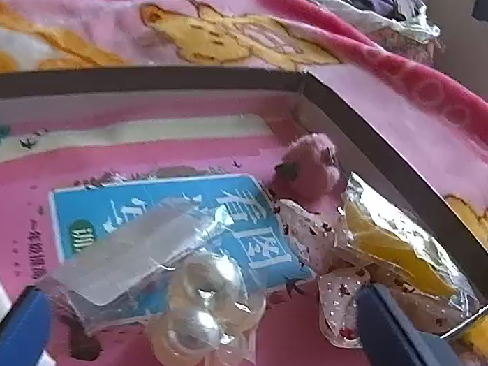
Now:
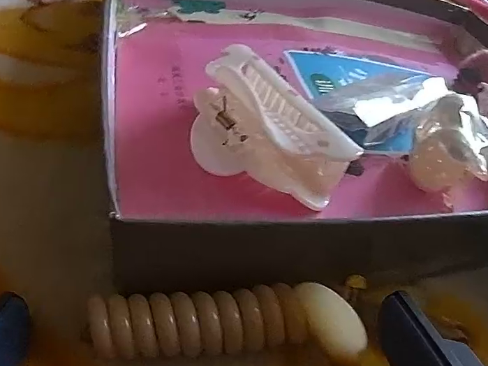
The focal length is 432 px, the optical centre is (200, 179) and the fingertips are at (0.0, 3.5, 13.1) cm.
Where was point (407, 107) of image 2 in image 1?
[148, 272]
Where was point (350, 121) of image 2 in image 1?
[76, 306]
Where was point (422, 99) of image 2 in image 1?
[181, 249]
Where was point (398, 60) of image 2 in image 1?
[201, 164]
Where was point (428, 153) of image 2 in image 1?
[159, 340]
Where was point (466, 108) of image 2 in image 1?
[221, 268]
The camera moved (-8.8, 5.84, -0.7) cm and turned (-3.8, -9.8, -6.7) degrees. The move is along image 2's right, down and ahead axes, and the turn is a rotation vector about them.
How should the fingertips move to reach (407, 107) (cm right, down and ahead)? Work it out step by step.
Same point in image 1: (148, 272)
Lens distortion: too large to triangulate
Estimated depth ~ 18.3 cm
Right of the camera ~ 9.6 cm
Down from the camera ~ -3.4 cm
From the fingertips = (right, down, depth) - fingertips = (9.6, -3.4, 18.3) - (0.0, 3.5, 13.1) = (9.6, -6.9, 5.2) cm
Between the fingers? no
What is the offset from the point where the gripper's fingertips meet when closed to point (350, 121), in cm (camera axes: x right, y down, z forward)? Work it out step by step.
Same point in image 1: (76, 306)
Lens distortion: noticeable, but triangulation still works here
Without the rotation = (76, 306) rotated by (3.8, 9.8, 6.7) degrees = (143, 261)
Parallax in x = 143 - 350 = -207 px
Pixels from centre = 143 - 200 = -57 px
Depth = (focal length * move right - pixels from centre * move ahead) / parallax = (432 * (-8.8) - (-57) * (-0.7)) / (-207) = (-3801.6 - 39.9) / (-207) = -3841.5 / (-207) = 18.6 cm
Right of the camera ~ 6.8 cm
Down from the camera ~ -2.6 cm
From the fingertips = (right, down, depth) - fingertips = (6.8, -2.6, 18.6) - (0.0, 3.5, 13.1) = (6.8, -6.1, 5.5) cm
Between the fingers? no
